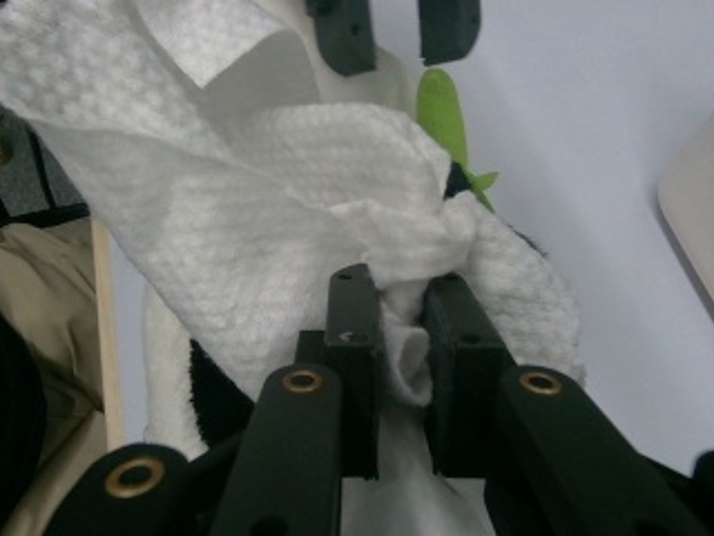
From the camera's viewpoint, the closer of point (x=567, y=74) and the white textured paper wipe at pixel (x=317, y=188) is the white textured paper wipe at pixel (x=317, y=188).
Between point (x=505, y=257) and point (x=99, y=108), the one closer to the camera is point (x=99, y=108).
The distance from the camera to point (x=65, y=423) is 34.9 centimeters.
Point (x=460, y=242) has a depth from the camera of 9.4 centimeters.
The actual distance between the white textured paper wipe at pixel (x=317, y=188) and point (x=447, y=472) is close to 6.1 centimeters.
The image puts point (x=404, y=425) at a depth of 8.7 centimeters.
Point (x=447, y=472) appears at a camera distance of 7.8 centimeters.
